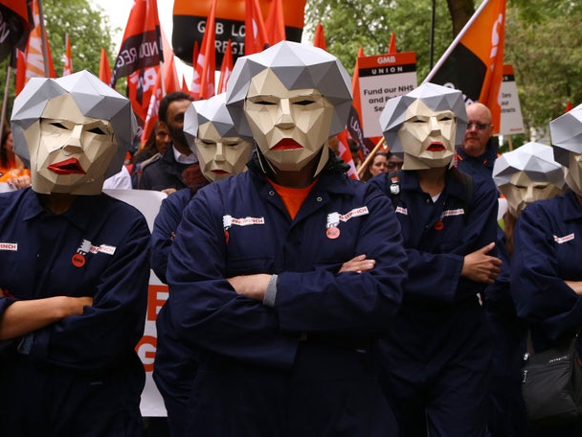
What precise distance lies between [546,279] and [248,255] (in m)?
1.97

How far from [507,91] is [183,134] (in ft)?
27.5

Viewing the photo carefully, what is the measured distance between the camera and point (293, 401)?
3492 mm

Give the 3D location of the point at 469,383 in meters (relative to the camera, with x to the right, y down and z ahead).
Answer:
(1.02, 0.95, 5.28)

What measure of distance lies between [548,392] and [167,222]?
2268 millimetres

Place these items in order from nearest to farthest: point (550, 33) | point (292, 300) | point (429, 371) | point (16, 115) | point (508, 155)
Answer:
1. point (292, 300)
2. point (16, 115)
3. point (429, 371)
4. point (508, 155)
5. point (550, 33)

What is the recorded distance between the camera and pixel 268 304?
3519 millimetres

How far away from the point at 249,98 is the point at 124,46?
253 inches

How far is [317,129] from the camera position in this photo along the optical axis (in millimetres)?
3800

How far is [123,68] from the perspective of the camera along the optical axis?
9.87 metres

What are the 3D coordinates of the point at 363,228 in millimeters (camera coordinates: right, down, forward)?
(298, 41, 3782)

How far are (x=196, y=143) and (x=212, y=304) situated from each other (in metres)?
2.38

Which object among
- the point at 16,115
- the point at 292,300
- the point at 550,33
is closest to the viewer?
the point at 292,300

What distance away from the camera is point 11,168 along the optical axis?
8920mm

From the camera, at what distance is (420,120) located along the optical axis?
18.3 ft

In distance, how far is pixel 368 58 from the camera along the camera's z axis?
9.85 metres

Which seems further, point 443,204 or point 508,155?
point 508,155

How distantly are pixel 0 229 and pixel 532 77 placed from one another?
31.8 metres

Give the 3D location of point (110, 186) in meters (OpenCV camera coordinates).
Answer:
(-1.42, -0.25, 7.20)

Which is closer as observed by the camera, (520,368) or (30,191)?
(30,191)

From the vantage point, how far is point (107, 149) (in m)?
4.25

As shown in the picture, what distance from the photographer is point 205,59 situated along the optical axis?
405 inches

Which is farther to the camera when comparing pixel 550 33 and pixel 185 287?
pixel 550 33
